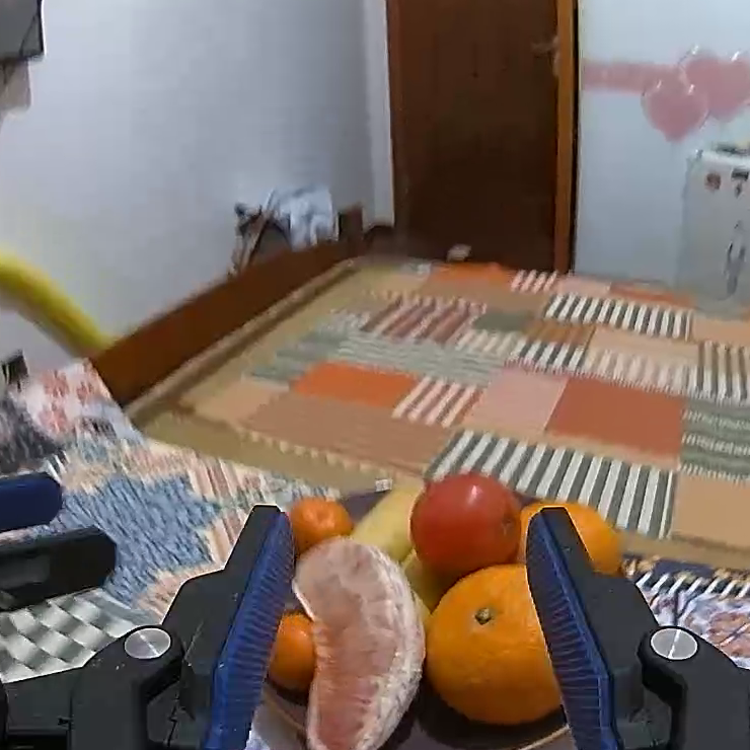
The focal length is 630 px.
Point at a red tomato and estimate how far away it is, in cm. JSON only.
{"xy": [464, 517], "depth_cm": 25.9}
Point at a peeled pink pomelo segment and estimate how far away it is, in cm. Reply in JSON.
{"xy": [358, 599], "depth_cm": 24.5}
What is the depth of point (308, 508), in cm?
32.4
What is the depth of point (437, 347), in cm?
106.2
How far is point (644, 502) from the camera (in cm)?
66.5
